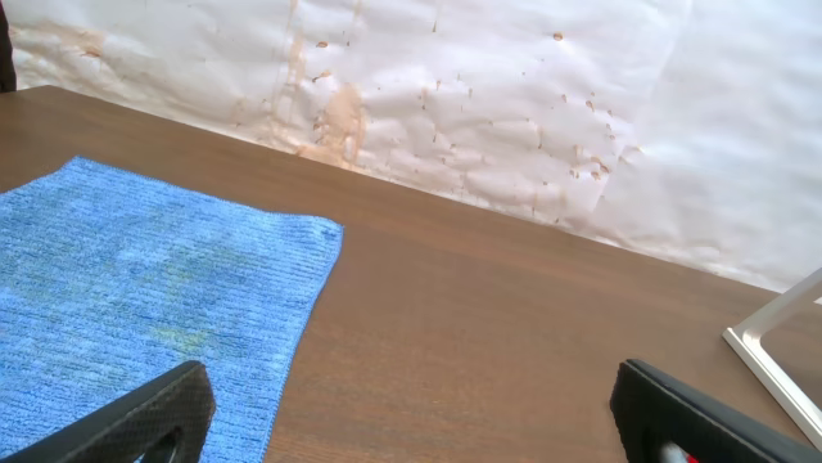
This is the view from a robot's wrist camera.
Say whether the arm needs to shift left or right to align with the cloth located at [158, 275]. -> Left
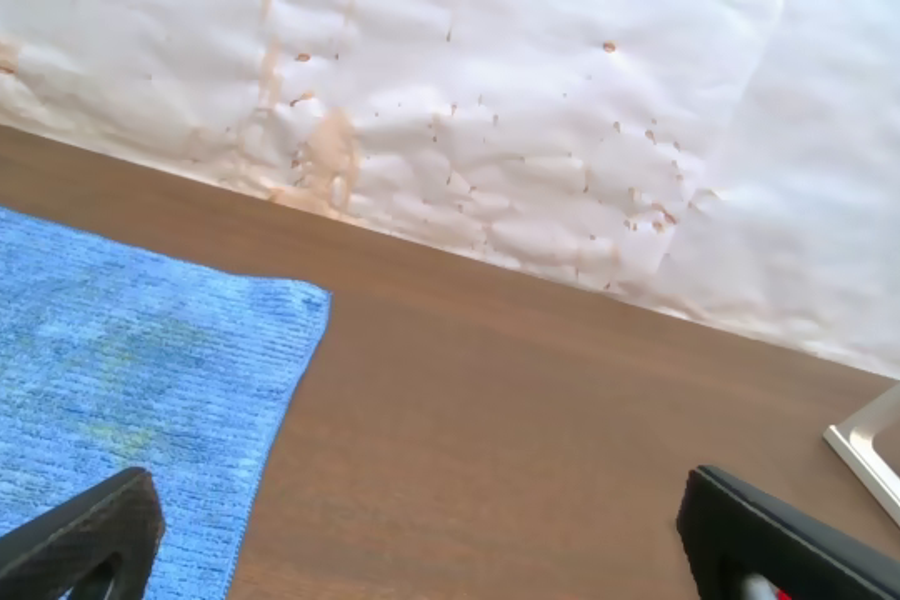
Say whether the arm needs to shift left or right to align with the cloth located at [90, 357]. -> Left
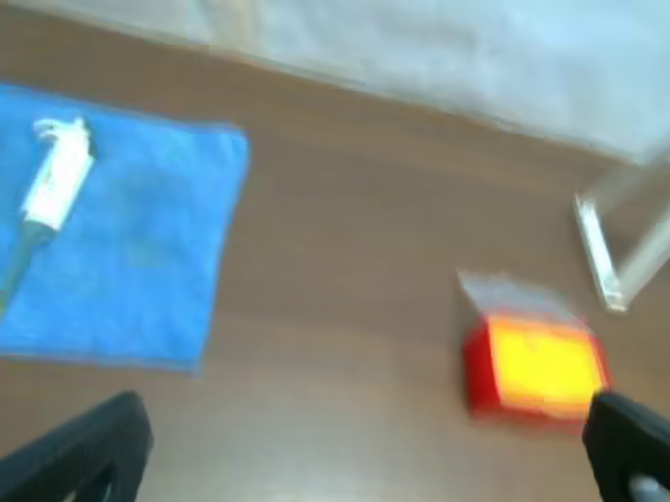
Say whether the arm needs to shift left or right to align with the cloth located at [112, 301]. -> Left
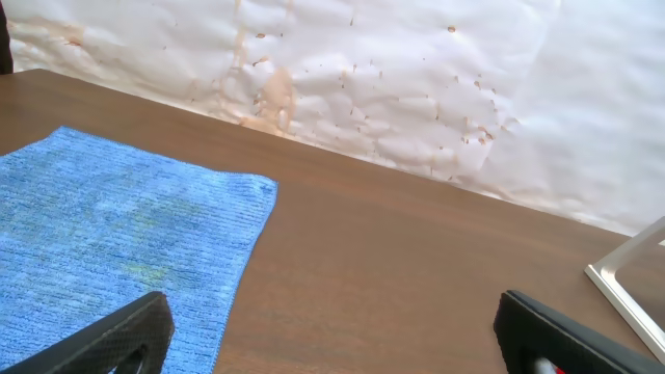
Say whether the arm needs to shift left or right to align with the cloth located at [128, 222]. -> Left
